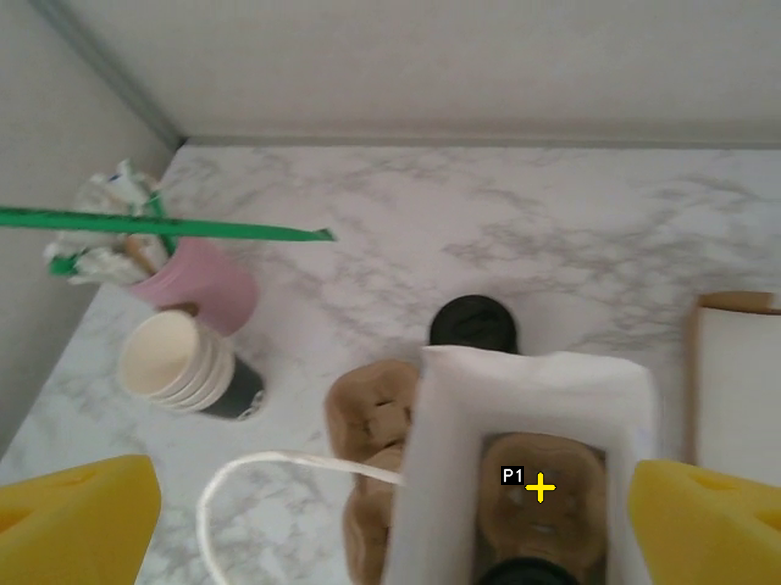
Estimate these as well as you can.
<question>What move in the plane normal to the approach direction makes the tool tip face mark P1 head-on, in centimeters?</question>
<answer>right 13.7, then down 27.4</answer>
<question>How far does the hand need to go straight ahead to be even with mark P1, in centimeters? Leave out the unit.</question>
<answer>26.2</answer>
